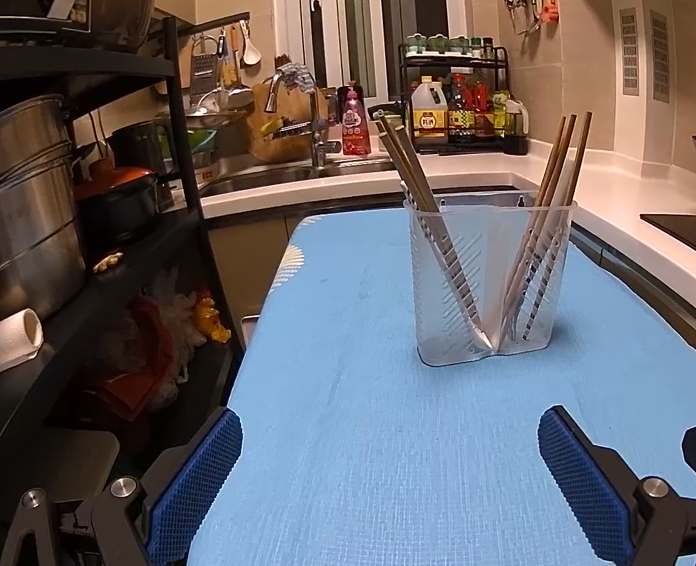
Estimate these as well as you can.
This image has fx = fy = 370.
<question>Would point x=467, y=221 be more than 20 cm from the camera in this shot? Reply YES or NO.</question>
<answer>YES</answer>
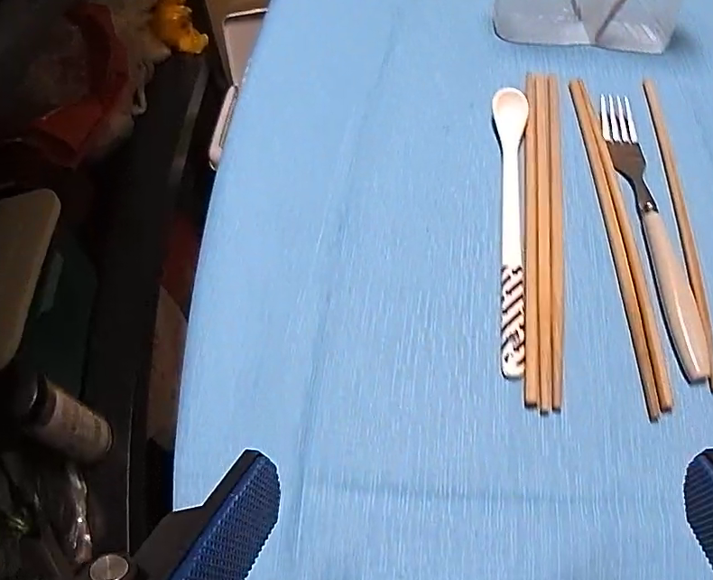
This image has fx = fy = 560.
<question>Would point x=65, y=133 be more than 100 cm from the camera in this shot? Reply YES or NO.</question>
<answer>NO</answer>
